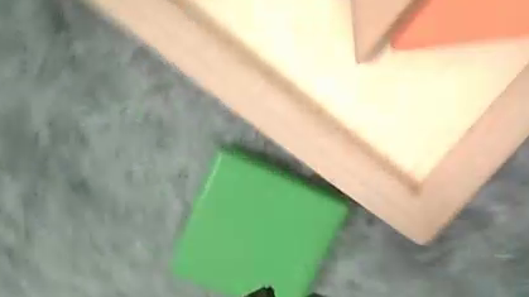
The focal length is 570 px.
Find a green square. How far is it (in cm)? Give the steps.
Location: (261, 228)
Opposite edges: (194, 207), (319, 264)
Span in pixels = sqrt((319 - 194)^2 + (264 - 207)^2) = 137 px
Physical span: about 3.5 cm
Distance from the camera = focal length * physical span / span in pixels = 570 * 3.5 / 137 = 14.6 cm
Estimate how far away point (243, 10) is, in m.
0.133
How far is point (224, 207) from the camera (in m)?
0.144
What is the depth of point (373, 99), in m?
0.142
